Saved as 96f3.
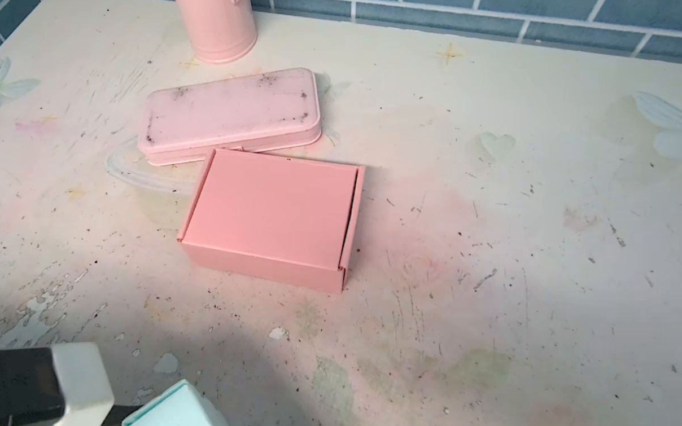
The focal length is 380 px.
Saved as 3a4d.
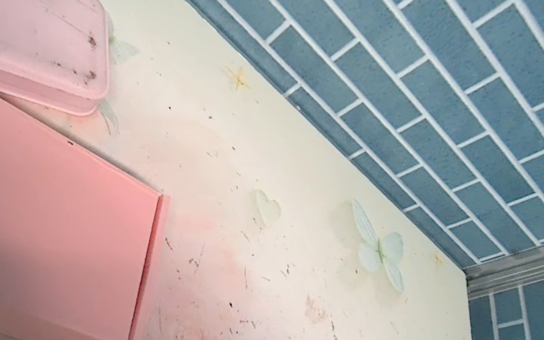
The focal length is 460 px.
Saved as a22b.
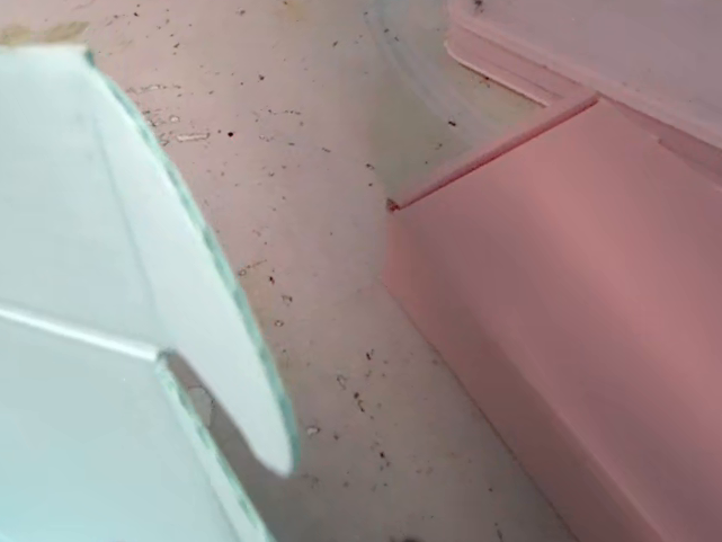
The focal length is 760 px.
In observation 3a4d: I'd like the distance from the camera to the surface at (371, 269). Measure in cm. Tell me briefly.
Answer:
54.2 centimeters or so.
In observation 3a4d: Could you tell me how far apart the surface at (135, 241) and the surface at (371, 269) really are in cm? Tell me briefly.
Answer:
Straight line: 34.0 centimeters.
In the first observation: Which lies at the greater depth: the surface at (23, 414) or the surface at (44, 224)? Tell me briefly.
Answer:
The surface at (44, 224), it's more distant.
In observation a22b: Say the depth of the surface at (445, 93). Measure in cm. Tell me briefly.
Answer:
I'd estimate 38.4 centimeters.
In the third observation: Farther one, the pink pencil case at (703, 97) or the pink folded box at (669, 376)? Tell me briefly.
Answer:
My answer is the pink pencil case.
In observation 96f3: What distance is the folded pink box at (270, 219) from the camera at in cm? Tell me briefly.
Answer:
33.8 centimeters, roughly.
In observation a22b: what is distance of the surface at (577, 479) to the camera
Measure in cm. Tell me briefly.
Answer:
25.3 centimeters, roughly.
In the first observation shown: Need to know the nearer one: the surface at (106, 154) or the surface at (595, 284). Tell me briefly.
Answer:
The surface at (595, 284), by the look of it.
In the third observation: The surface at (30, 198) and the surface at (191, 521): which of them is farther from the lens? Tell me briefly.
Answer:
I think the surface at (191, 521).
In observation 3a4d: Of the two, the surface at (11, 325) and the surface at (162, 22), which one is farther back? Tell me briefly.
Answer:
I'd go with the surface at (162, 22).
